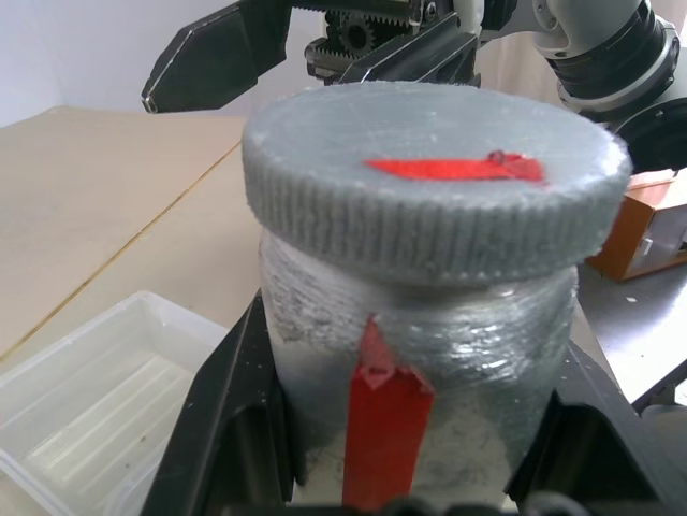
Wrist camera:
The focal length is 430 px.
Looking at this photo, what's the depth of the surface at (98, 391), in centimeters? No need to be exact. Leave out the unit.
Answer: 23
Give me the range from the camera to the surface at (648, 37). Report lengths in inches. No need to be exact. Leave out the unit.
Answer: 9
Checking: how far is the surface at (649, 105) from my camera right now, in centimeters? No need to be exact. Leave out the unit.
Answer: 25
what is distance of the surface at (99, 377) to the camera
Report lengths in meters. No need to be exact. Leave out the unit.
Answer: 0.23
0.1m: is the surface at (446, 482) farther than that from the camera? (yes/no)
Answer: no
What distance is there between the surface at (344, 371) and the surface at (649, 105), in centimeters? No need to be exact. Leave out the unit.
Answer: 29
